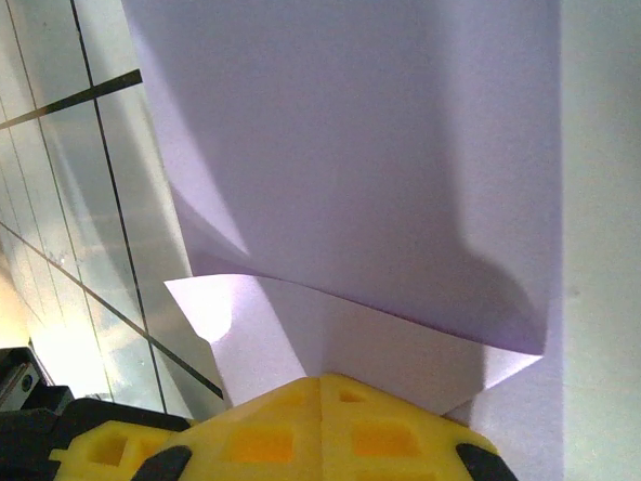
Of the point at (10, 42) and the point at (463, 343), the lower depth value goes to the point at (463, 343).
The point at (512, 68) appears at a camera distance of 5 centimetres.
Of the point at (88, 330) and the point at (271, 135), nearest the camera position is the point at (271, 135).
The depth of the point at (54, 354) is 44 centimetres.
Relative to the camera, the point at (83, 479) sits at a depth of 12 centimetres.
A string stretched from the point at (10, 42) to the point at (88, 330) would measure 17 centimetres.
